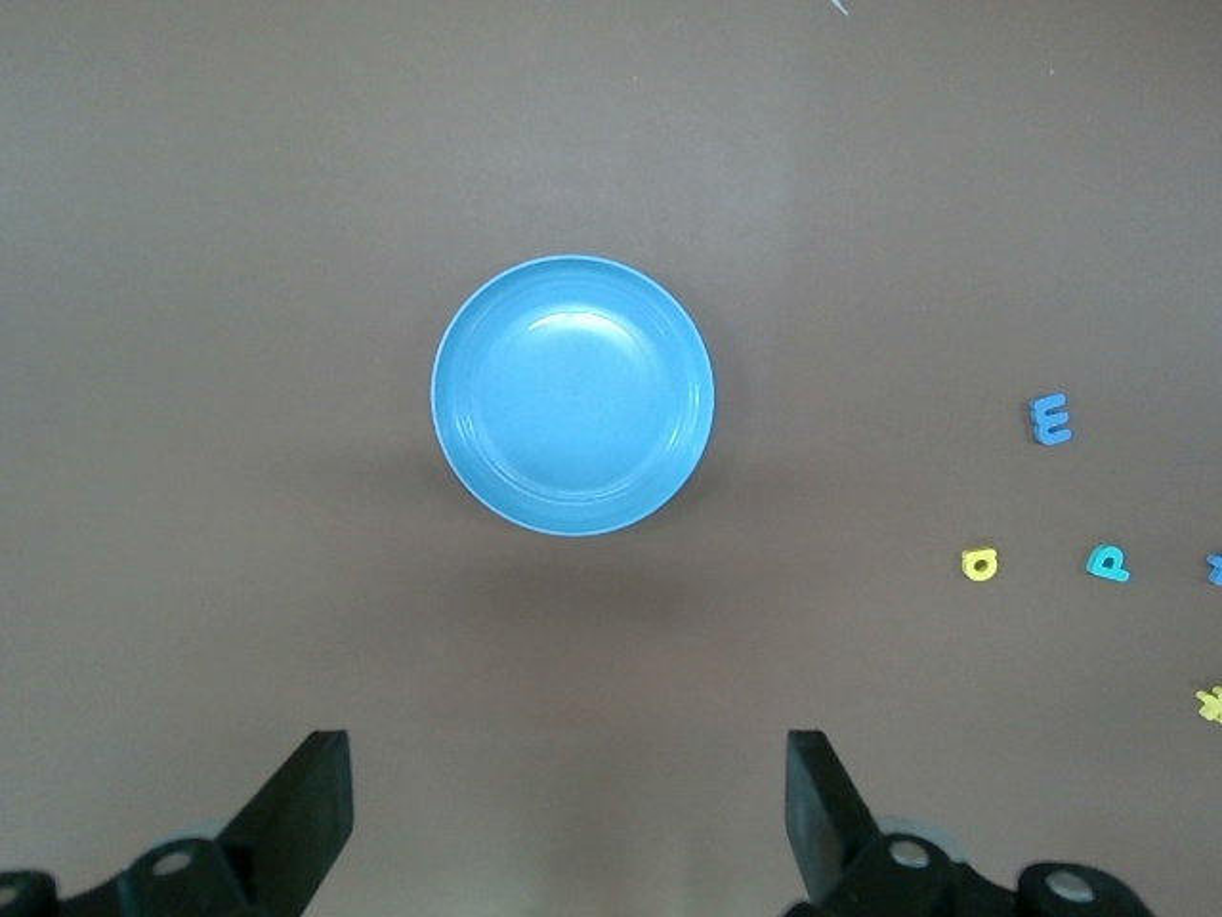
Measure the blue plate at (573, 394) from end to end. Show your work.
Physical span ≈ 19.8 cm
Endpoints: (430, 396), (715, 396)
Apparent span = 715 − 430 = 285 px
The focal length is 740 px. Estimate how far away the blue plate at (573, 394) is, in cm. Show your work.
Depth = focal length × physical span ÷ apparent span = 740 × 19.8 ÷ 285 = 51.4 cm
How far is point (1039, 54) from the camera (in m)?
0.500
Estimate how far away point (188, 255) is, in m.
0.515
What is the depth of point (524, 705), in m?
0.591
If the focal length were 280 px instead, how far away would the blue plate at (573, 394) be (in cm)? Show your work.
Depth = focal length × physical span ÷ apparent span = 280 × 19.8 ÷ 285 = 19.5 cm
